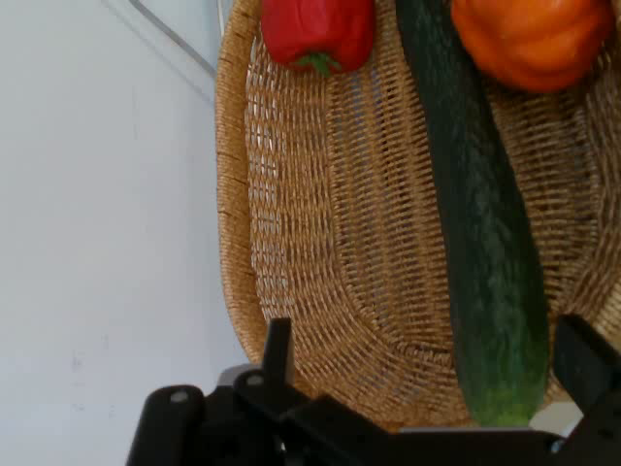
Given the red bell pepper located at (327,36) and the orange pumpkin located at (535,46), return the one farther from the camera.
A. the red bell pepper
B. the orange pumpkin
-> A.
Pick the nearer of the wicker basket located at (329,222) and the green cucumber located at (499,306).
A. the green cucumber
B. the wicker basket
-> A.
